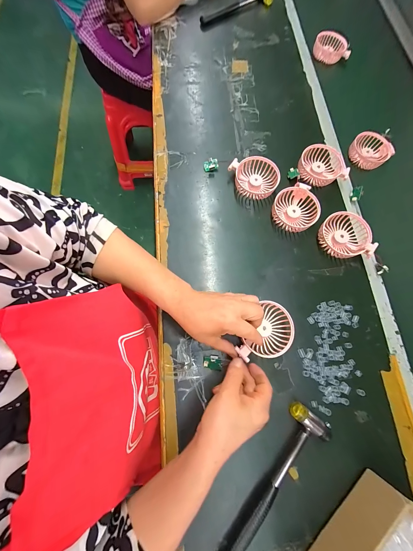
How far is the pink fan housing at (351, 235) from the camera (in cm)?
41.3
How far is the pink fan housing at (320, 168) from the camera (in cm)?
45.6
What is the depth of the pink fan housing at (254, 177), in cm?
44.4
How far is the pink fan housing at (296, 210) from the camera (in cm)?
42.9
